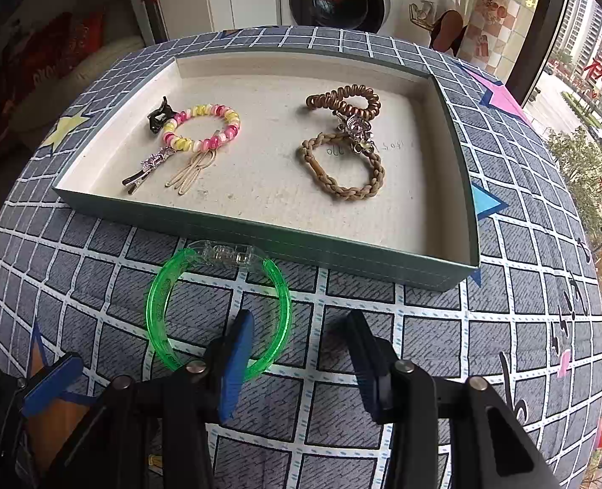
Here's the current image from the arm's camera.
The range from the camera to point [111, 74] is 31 cm.
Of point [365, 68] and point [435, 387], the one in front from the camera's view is point [435, 387].
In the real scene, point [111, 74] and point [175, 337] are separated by 50 cm, point to point.
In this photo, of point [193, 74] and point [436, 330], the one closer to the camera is point [436, 330].
